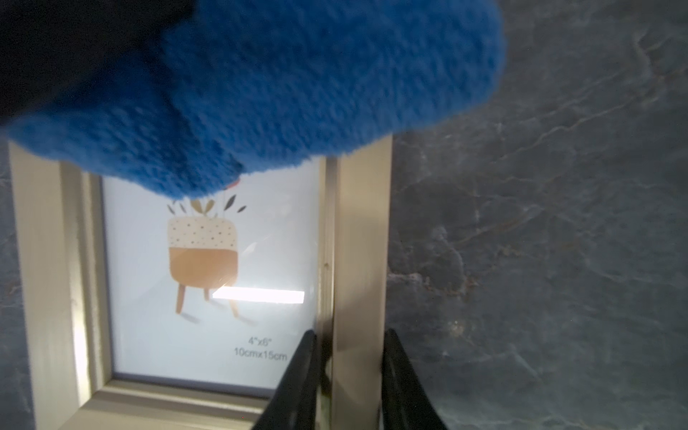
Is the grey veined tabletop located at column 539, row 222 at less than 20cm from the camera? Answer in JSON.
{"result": true}
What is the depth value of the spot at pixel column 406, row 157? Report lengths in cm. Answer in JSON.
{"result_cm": 9.4}
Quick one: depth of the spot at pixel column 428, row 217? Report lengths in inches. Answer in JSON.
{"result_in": 3.7}
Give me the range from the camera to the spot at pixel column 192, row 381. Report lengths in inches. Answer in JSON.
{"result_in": 4.3}
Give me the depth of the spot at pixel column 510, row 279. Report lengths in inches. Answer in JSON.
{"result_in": 3.7}
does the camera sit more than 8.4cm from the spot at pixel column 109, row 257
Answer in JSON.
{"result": true}
